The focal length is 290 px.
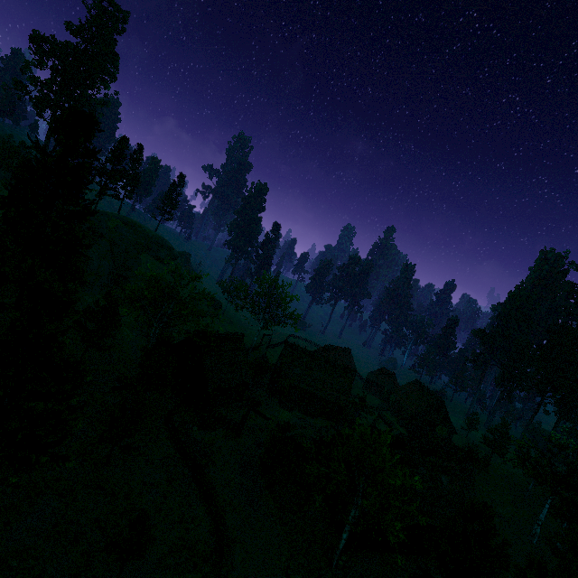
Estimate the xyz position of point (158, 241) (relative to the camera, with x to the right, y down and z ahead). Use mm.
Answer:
(-30480, -11074, 67500)

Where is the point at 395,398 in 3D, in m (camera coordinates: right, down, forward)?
(23.43, 24.23, 63.81)

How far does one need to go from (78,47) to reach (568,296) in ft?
424

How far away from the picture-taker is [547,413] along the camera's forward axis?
63.4 meters

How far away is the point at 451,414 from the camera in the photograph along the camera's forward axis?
251 ft

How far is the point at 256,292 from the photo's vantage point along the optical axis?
56.7m

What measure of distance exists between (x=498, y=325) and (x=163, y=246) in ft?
292

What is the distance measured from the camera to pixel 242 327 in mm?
73938

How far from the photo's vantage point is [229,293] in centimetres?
7294

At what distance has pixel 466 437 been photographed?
62844mm

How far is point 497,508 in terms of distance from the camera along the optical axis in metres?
38.7

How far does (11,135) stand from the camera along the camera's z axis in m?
66.2

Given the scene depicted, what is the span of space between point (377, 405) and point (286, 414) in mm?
29908

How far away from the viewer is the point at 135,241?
2440 inches

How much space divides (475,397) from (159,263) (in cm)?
8690

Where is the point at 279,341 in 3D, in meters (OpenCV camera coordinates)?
(-2.55, 14.20, 77.69)

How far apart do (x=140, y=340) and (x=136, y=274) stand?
59.6 feet

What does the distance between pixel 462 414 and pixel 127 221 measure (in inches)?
3788
